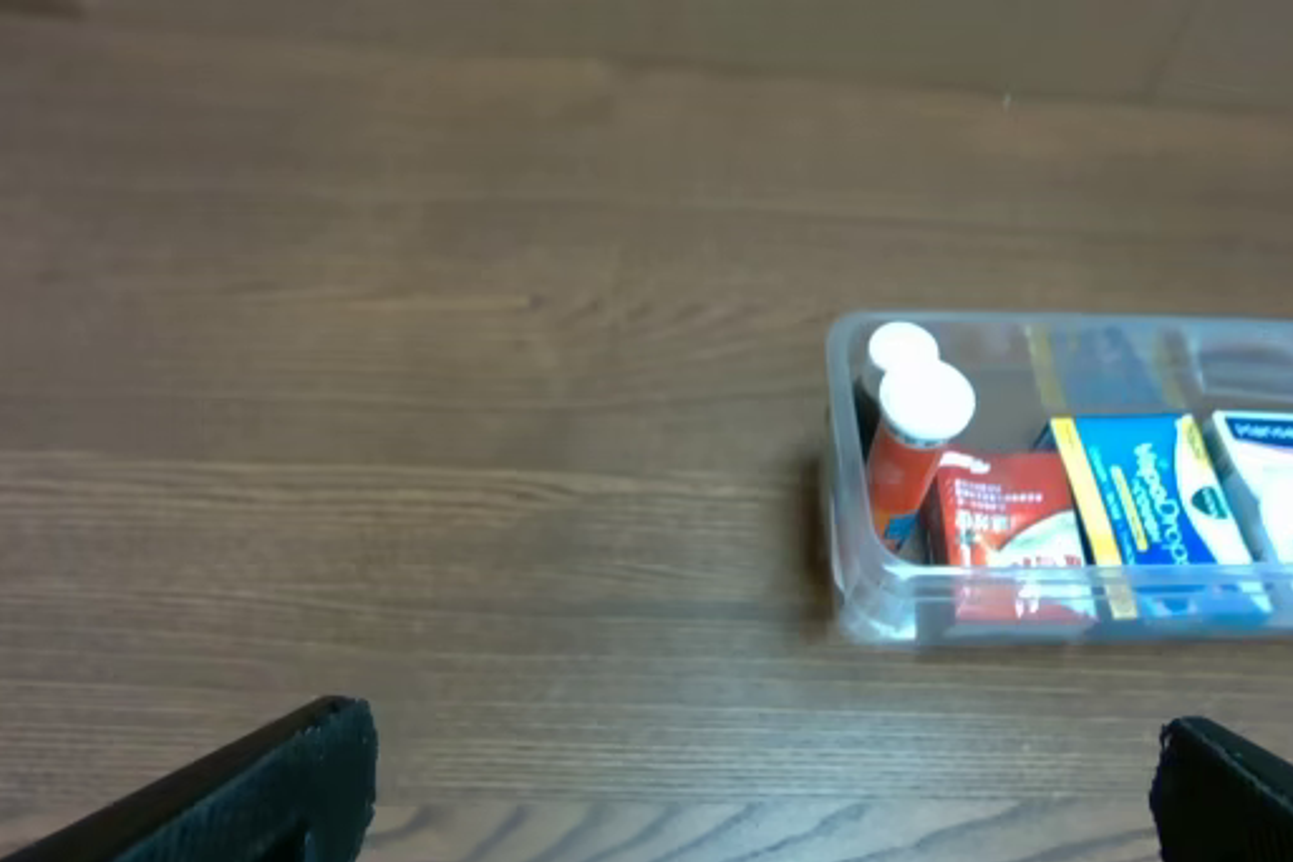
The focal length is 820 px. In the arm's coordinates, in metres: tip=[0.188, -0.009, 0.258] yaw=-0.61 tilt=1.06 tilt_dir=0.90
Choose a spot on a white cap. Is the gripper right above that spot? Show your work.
White cap: at (928, 399)
Spot straight below the gripper: below the picture
Error right in the picture: about 0.074 m
Error up in the picture: about 0.158 m
Picture right, in the arm's axes = (cos(yaw), sin(yaw)) = (cos(-0.61), sin(-0.61)) = (0.820, -0.573)
Picture up, in the arm's axes = (-sin(yaw), cos(yaw)) = (0.573, 0.820)
Move = error right * picture right + error up * picture up = 0.074 * (0.820, -0.573) + 0.158 * (0.573, 0.820) = (0.151, 0.087) m
Goal = tip + move = (0.188, -0.009) + (0.151, 0.087) = (0.339, 0.078) m
Length of the move = sqrt(0.151^2 + 0.087^2) = 0.174 m
Lined up (within 0.02 m)? 0.174 >= 0.02, so no
